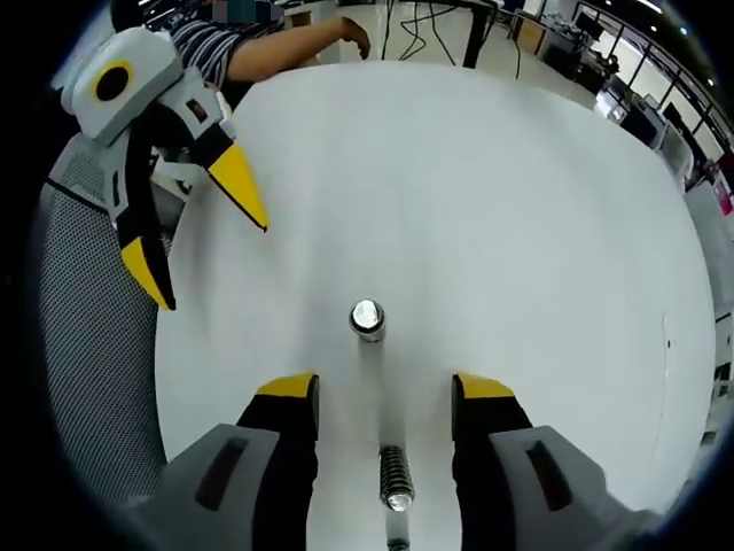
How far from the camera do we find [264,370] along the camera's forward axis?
0.462ft

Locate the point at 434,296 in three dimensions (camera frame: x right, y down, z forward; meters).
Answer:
(0.038, 0.016, 0.158)

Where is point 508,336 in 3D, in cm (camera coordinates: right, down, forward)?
(9.1, 4.5, 14.6)

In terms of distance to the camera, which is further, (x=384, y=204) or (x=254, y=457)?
(x=384, y=204)

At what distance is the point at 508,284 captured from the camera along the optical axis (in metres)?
0.160

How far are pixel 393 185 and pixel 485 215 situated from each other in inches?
3.13

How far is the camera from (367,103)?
23.8 cm

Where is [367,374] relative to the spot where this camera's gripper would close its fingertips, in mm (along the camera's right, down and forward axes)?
(-9, 2, 15)

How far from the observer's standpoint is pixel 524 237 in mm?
174

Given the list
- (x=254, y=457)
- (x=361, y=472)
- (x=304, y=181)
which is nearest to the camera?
(x=254, y=457)

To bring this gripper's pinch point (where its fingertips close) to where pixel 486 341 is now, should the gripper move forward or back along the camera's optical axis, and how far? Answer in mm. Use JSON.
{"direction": "forward", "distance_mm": 20}

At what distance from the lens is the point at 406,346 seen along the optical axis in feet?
0.481

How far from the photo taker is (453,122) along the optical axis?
226mm

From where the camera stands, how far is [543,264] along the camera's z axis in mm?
165

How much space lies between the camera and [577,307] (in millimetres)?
151

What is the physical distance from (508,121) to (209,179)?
364 millimetres

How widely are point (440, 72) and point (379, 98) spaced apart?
14.4cm

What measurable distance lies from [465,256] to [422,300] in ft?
0.152

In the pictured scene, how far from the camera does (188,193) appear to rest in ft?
0.660

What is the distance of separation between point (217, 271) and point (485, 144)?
283 millimetres

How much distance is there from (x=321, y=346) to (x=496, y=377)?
117 mm

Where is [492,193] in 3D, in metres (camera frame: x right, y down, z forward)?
(0.102, -0.069, 0.189)

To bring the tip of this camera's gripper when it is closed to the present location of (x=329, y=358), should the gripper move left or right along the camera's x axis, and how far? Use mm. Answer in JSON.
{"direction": "left", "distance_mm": 33}

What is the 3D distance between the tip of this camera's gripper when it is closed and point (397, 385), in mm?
17

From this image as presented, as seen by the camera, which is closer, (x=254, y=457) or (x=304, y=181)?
(x=254, y=457)

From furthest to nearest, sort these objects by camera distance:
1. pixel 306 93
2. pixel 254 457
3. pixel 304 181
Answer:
pixel 306 93 > pixel 304 181 > pixel 254 457
